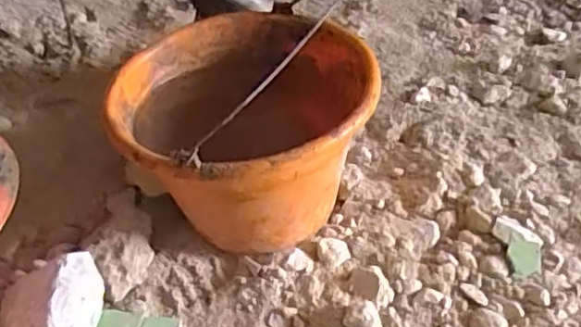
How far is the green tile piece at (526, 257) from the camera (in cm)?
67.0
